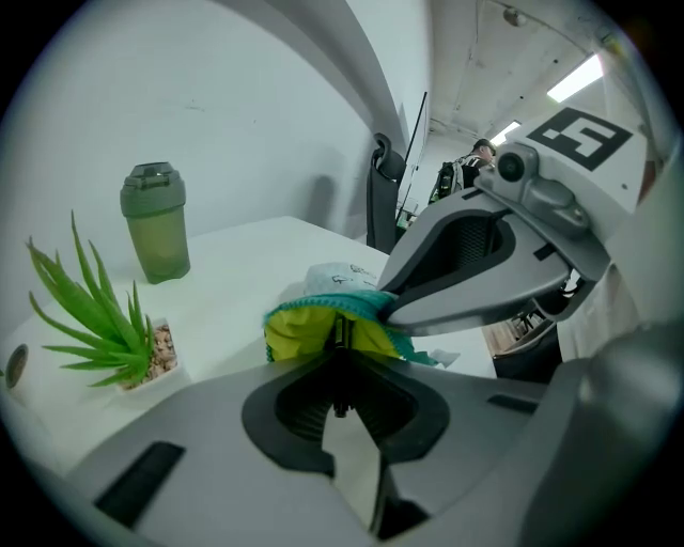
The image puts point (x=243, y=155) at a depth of 35.7 centimeters.
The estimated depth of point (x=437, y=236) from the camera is 8.9 centimeters.
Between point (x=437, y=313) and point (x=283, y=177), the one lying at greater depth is point (x=283, y=177).
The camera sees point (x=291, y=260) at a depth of 29.5 centimeters.
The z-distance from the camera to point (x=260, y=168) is 43.0 centimeters.
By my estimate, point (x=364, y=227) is 180.0 centimeters from the camera.
